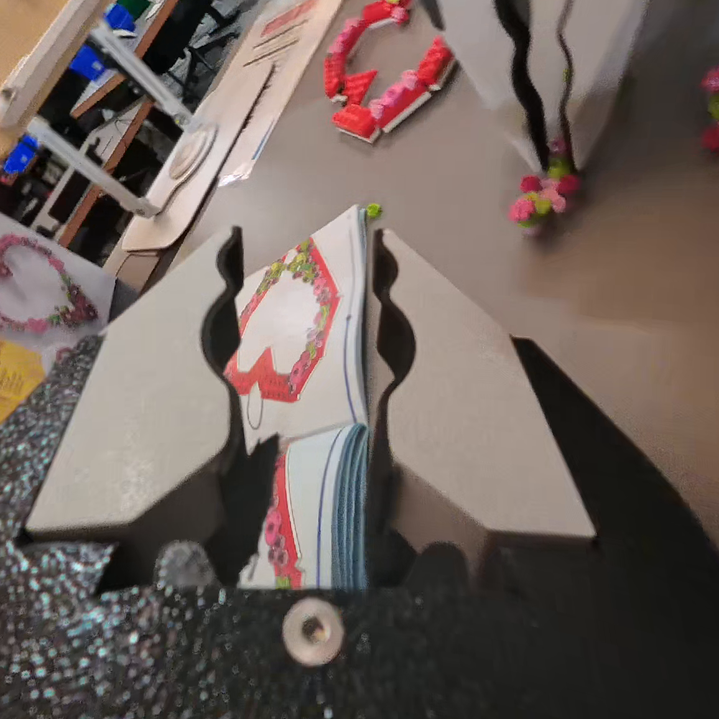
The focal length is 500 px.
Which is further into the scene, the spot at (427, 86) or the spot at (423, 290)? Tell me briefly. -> The spot at (427, 86), it's more distant.
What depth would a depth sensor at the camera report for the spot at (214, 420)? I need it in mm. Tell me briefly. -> It's 77 mm away.
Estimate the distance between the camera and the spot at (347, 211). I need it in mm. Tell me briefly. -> The depth is 269 mm.
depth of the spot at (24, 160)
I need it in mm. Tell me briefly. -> 3143 mm from the camera.
